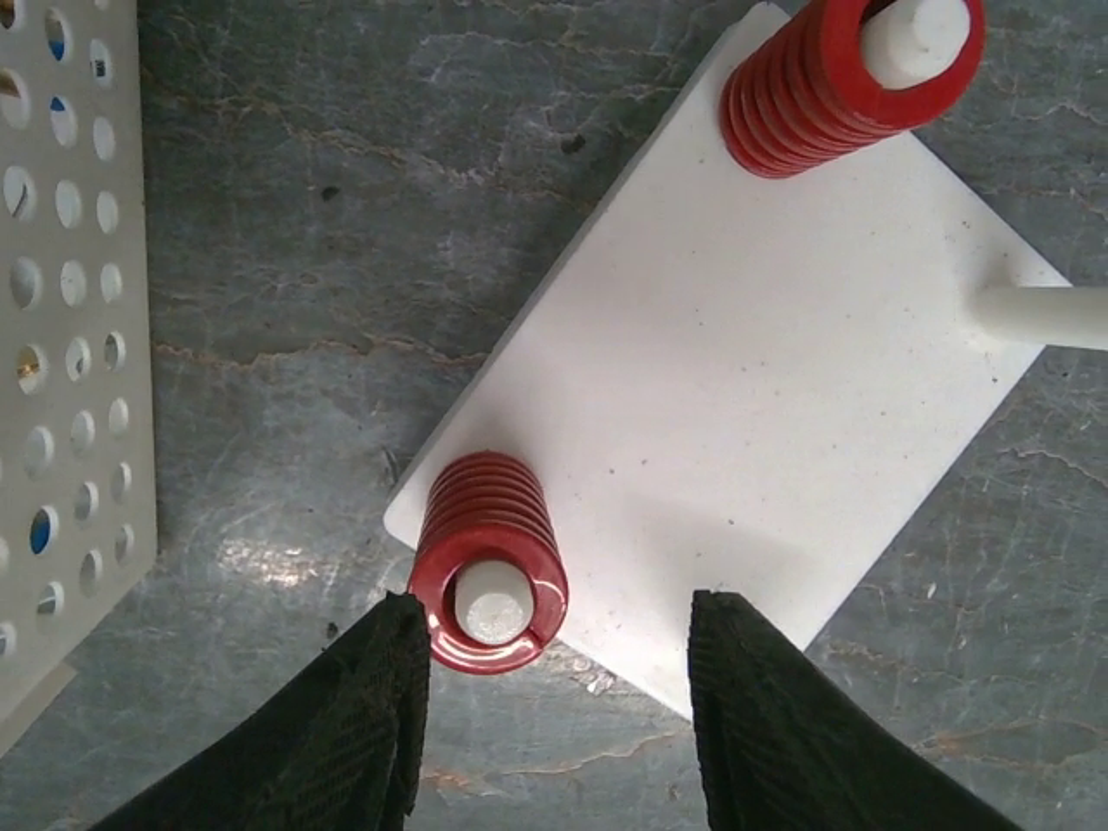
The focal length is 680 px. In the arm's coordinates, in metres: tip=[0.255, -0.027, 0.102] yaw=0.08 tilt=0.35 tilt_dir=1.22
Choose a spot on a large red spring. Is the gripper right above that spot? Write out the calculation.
Large red spring: pixel (487, 518)
Spot straight below the gripper: (546, 583)
Offset right in the image ≈ -0.010 m
Offset up in the image ≈ 0.011 m
Image right, in the arm's axes = (cos(yaw), sin(yaw)) = (cos(0.08), sin(0.08)) = (0.997, 0.080)
Image up, in the arm's axes = (-sin(yaw), cos(yaw)) = (-0.080, 0.997)
Move = offset right * image right + offset up * image up = -0.010 * (0.997, 0.080) + 0.011 * (-0.080, 0.997) = (-0.011, 0.010) m
New position = tip + move = (0.255, -0.027) + (-0.011, 0.010) = (0.244, -0.017) m
Distance to move = sqrt((-0.011)^2 + 0.010^2) = 0.015 m
Lined up (within 0.02 m)? 0.015 < 0.02, so yes
